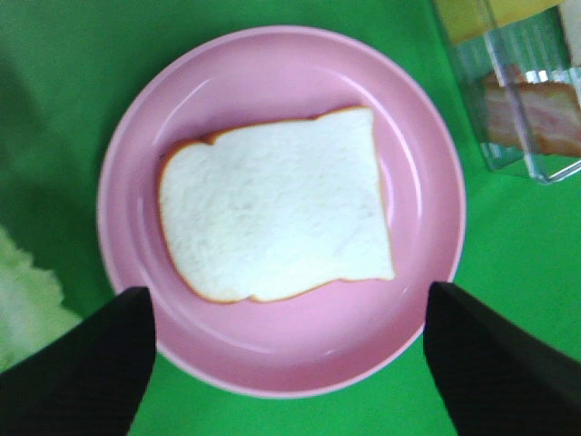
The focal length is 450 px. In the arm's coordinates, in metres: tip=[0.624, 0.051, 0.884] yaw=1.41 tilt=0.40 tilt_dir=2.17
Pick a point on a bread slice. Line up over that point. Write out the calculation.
Bread slice: pixel (277, 203)
Going straight down, the gripper lands at: (216, 237)
Gap right in the image: about 0.032 m
Gap up in the image: about 0.018 m
Image right, in the arm's axes = (cos(yaw), sin(yaw)) = (cos(1.41), sin(1.41)) = (0.160, 0.987)
Image up, in the arm's axes = (-sin(yaw), cos(yaw)) = (-0.987, 0.160)
Move = gap right * image right + gap up * image up = 0.032 * (0.160, 0.987) + 0.018 * (-0.987, 0.160) = (-0.013, 0.034) m
New position = tip + move = (0.624, 0.051) + (-0.013, 0.034) = (0.611, 0.085) m
Length of the move = sqrt((-0.013)^2 + 0.034^2) = 0.036 m
Lined up to begin with (within 0.02 m)? 0.036 >= 0.02, so no
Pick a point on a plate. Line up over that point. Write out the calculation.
Plate: pixel (136, 163)
Going straight down, the gripper lands at: (216, 237)
Gap right in the image: about -0.040 m
Gap up in the image: about 0.038 m
Image right, in the arm's axes = (cos(yaw), sin(yaw)) = (cos(1.41), sin(1.41)) = (0.160, 0.987)
Image up, in the arm's axes = (-sin(yaw), cos(yaw)) = (-0.987, 0.160)
Move = gap right * image right + gap up * image up = -0.040 * (0.160, 0.987) + 0.038 * (-0.987, 0.160) = (-0.044, -0.033) m
New position = tip + move = (0.624, 0.051) + (-0.044, -0.033) = (0.580, 0.018) m
Length of the move = sqrt((-0.044)^2 + (-0.033)^2) = 0.055 m
Lined up to begin with (within 0.02 m)? 0.055 >= 0.02, so no
